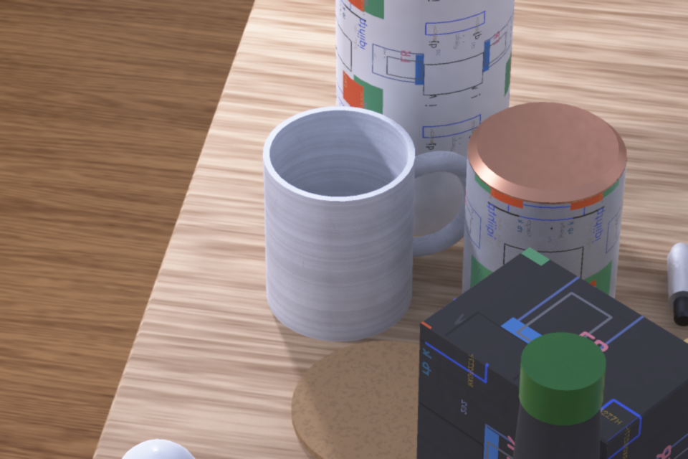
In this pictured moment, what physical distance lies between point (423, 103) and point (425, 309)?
10.2 centimetres

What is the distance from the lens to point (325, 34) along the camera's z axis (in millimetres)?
1462

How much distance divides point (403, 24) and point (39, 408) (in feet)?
3.171

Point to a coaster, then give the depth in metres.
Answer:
(360, 402), 1.230 metres

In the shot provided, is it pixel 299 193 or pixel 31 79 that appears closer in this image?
pixel 299 193

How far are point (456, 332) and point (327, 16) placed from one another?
47.9 cm

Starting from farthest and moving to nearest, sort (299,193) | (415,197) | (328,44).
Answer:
(328,44)
(415,197)
(299,193)

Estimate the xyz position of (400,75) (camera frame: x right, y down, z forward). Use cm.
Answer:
(2.8, -7.5, 126.6)

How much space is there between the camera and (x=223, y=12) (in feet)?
8.416

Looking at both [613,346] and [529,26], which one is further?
[529,26]

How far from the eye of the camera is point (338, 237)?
122.6cm

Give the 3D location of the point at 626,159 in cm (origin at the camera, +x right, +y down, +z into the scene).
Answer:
(13.0, -3.2, 120.6)

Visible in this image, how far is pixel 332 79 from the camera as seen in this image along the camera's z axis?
143.0 centimetres

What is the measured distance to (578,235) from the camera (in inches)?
47.20

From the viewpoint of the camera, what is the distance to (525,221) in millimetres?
1193

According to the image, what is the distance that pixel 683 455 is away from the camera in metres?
1.035

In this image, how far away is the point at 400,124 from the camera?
1.285 m

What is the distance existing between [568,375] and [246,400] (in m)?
0.348
